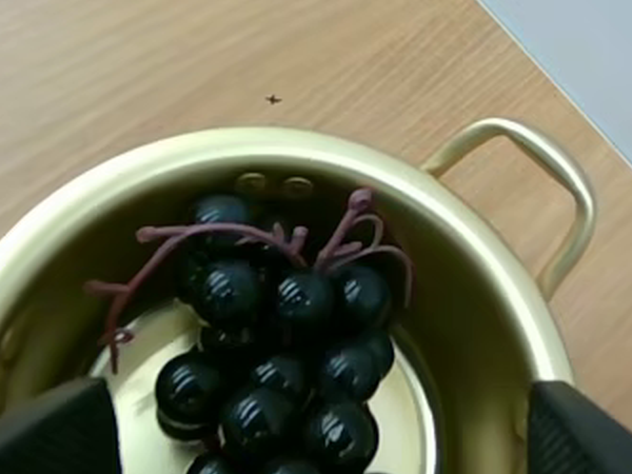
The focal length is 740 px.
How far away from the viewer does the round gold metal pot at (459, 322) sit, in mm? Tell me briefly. The round gold metal pot at (459, 322) sits 224 mm from the camera.
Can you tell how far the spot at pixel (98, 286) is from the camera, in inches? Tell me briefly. From the lens, the spot at pixel (98, 286) is about 8.4 in away.
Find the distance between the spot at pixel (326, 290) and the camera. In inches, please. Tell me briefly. The spot at pixel (326, 290) sits 8.3 in from the camera.
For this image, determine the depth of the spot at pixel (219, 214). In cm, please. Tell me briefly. The depth of the spot at pixel (219, 214) is 21.4 cm.
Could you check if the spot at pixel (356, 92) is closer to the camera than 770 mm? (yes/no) Yes.
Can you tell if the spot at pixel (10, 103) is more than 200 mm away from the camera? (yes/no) Yes.
